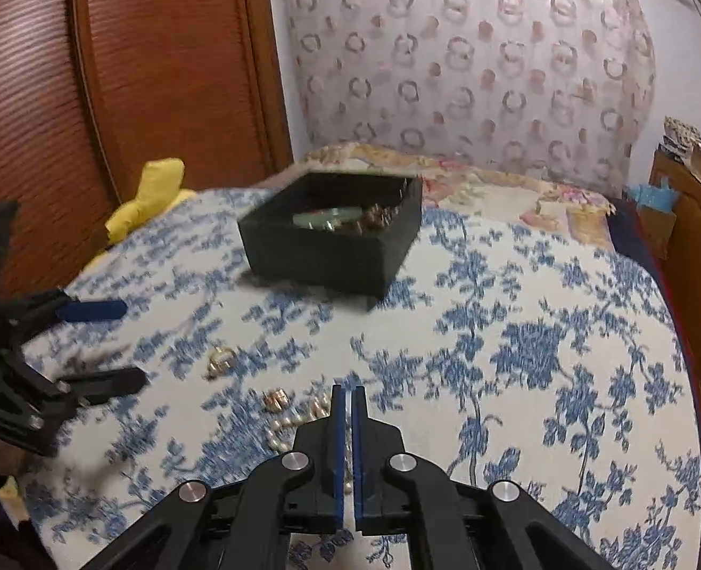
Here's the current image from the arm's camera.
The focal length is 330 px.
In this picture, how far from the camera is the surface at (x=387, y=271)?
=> 9.7 inches, roughly.
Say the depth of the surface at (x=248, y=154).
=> I'd say 49.3 inches.
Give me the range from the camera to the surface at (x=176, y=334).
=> I'd estimate 9.6 inches.
